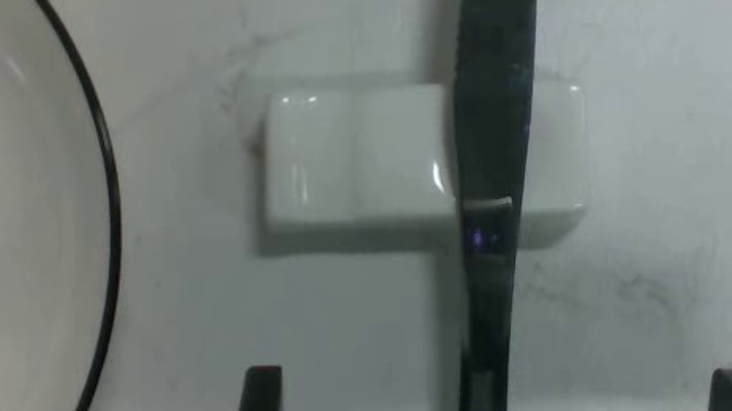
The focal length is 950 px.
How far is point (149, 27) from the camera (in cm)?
24.1
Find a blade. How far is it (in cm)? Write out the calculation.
Location: (492, 95)
Endpoints: (459, 193), (521, 196)
Size in the image = √((521 − 459)² + (196 − 193)²) = 62 px
Real size ≈ 1.4 cm
Depth = focal length × real size ÷ size in the image = 950 × 1.4 ÷ 62 = 21.5 cm
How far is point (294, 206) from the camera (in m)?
0.219
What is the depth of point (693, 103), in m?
0.235
